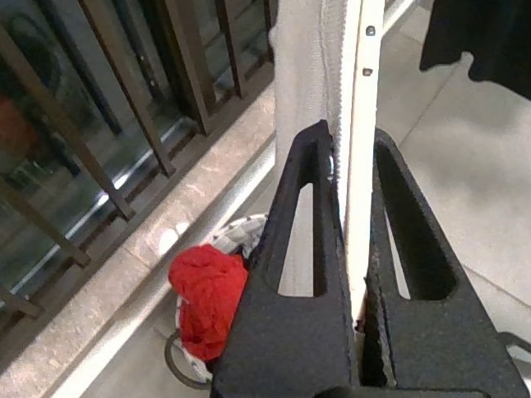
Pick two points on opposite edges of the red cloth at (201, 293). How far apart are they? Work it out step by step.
Real size ≈ 18.7 cm
Edge pixels: (184, 345), (216, 249)
Size in the image = √((216 − 184)² + (345 − 249)²) = 101 px
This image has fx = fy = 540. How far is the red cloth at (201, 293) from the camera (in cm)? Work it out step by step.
Distance from the camera = focal length × real size / size in the image = 540 × 18.7 / 101 = 100.0 cm
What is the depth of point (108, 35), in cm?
83.2
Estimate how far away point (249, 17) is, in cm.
116.1
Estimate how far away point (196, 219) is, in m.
1.161
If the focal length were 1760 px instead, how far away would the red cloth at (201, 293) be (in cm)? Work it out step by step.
Distance from the camera = focal length × real size / size in the image = 1760 × 18.7 / 101 = 325.9 cm
